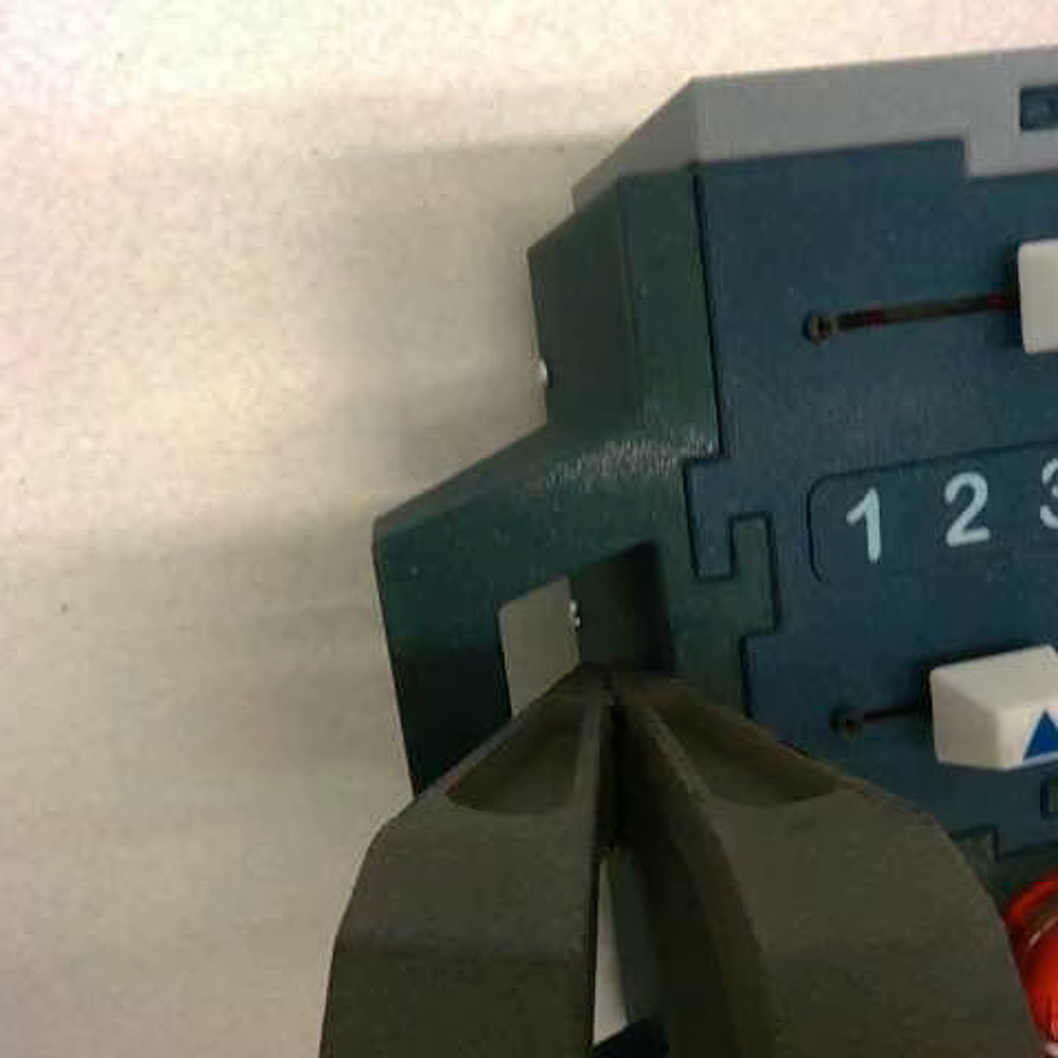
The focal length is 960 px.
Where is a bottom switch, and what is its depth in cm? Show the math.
Pixel: (1010, 704)
Edge pixels: (999, 656), (1020, 767)
Size in pixels = sqrt((1020 - 999)^2 + (767 - 656)^2) = 113 px
Real size: about 1.6 cm
Depth = focal length * real size / size in pixels = 960 * 1.6 / 113 = 13.6 cm
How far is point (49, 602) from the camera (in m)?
0.202
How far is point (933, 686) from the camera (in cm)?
13.6
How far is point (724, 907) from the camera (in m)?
0.080
